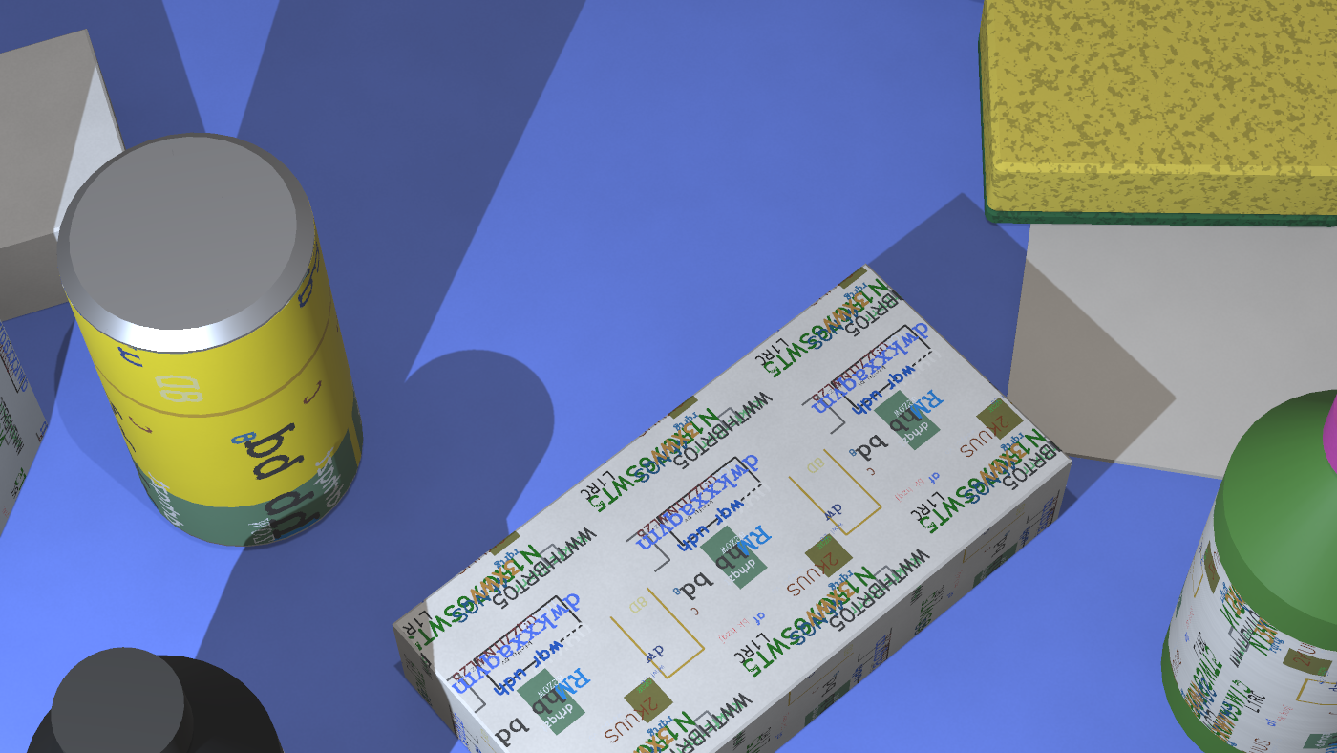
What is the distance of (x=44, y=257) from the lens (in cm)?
80.8

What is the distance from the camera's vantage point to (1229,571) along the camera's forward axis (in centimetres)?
68.2

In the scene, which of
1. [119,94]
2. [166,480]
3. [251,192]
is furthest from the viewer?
[119,94]

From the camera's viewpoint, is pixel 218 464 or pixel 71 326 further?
pixel 71 326

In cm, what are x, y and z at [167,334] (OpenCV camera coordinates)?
(-12.5, -1.0, 68.7)

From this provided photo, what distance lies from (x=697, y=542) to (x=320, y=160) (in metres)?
0.20

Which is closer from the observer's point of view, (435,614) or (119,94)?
(435,614)

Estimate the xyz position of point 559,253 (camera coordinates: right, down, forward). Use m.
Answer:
(-0.033, -0.037, 0.839)

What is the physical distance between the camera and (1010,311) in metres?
0.83

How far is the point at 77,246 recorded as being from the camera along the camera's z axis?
2.292 feet

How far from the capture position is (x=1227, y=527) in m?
0.68

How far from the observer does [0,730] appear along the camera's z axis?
76.6 cm

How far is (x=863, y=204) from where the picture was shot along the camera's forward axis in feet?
2.77

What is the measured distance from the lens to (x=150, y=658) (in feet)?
2.05

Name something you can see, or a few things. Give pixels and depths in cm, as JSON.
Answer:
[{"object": "box", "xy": [744, 548], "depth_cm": 74.7}]

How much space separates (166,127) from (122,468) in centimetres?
12.0

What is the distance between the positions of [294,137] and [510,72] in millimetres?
71

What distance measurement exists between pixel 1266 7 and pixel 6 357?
39.0cm
